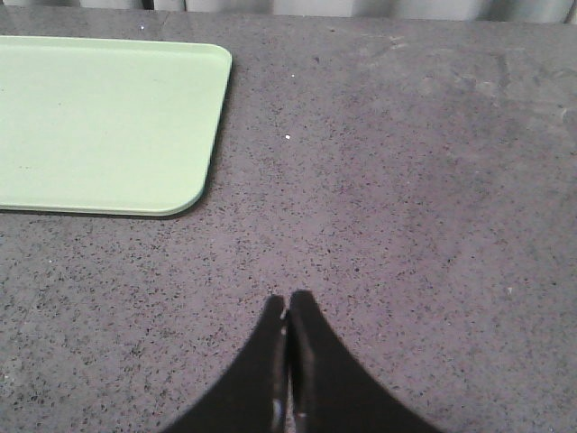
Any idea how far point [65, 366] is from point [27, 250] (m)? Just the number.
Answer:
0.109
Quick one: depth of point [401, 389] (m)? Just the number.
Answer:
0.282
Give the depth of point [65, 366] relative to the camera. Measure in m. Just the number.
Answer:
0.288
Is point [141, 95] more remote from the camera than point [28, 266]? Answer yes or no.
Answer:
Yes.
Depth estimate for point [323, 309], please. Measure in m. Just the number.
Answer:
0.318
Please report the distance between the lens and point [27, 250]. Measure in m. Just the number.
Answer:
0.348
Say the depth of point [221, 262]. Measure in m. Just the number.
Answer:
0.344
